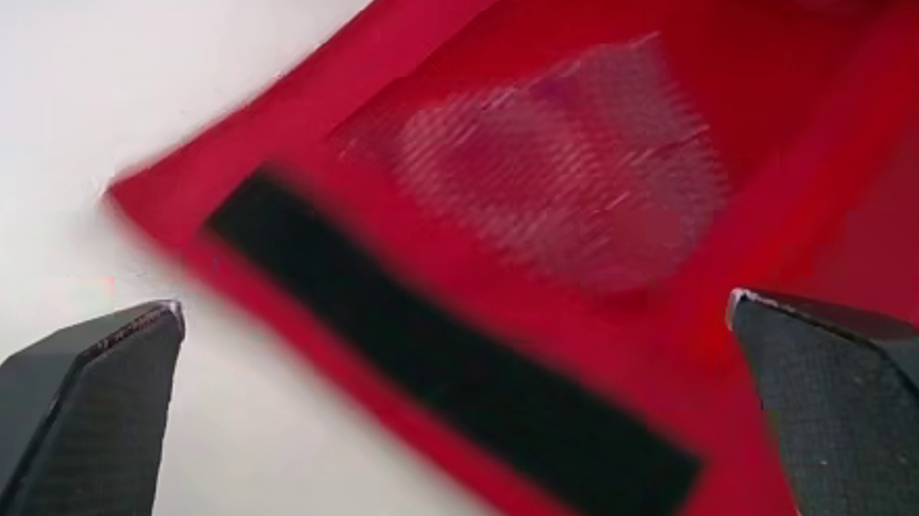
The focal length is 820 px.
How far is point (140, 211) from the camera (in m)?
0.20
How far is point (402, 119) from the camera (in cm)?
20.9
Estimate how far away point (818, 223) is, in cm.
18.6
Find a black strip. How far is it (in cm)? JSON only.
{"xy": [591, 452], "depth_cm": 15.6}
